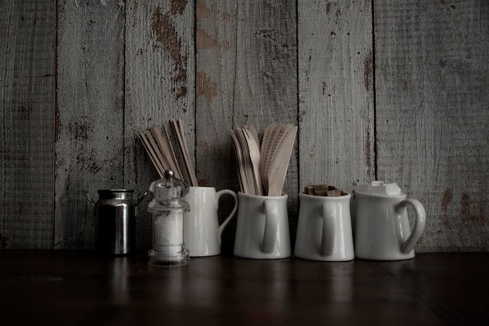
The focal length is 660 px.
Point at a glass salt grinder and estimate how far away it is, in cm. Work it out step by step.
Pixel: (168, 222)
Edge pixels: (167, 266), (169, 170)
Apparent size = sqrt((169 - 167)^2 + (266 - 170)^2) = 96 px
Physical size ≈ 12.5 cm
Distance = focal length * physical size / apparent size = 660 * 12.5 / 96 = 85.9 cm
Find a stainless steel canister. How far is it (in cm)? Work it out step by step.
Pixel: (115, 220)
Edge pixels: (115, 189), (115, 254)
Apparent size = 254 - 189 = 65 px
Physical size ≈ 9.0 cm
Distance = focal length * physical size / apparent size = 660 * 9.0 / 65 = 91.4 cm
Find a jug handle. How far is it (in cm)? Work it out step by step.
Pixel: (230, 214)
Edge pixels: (220, 245), (228, 189)
Apparent size = sqrt((228 - 220)^2 + (245 - 189)^2) = 57 px
Physical size ≈ 7.9 cm
Distance = focal length * physical size / apparent size = 660 * 7.9 / 57 = 91.5 cm
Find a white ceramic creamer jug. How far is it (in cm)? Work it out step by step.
Pixel: (385, 223)
Edge pixels: (376, 181), (394, 259)
Apparent size = sqrt((394 - 376)^2 + (259 - 181)^2) = 80 px
Physical size ≈ 10.7 cm
Distance = focal length * physical size / apparent size = 660 * 10.7 / 80 = 88.3 cm
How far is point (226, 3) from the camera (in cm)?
98.9
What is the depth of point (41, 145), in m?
1.00
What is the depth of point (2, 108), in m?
1.01
